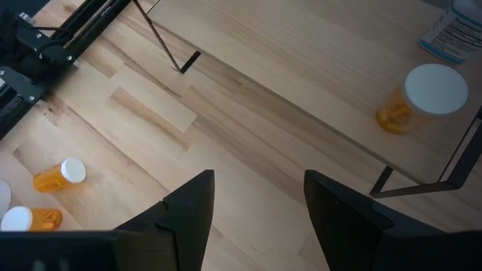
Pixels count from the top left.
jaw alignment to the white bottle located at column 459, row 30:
right: 20.2cm / up: 7.0cm
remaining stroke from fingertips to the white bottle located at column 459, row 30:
16.0cm
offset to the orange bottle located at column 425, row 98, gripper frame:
right: 13.9cm / up: 1.7cm / forward: 9.7cm
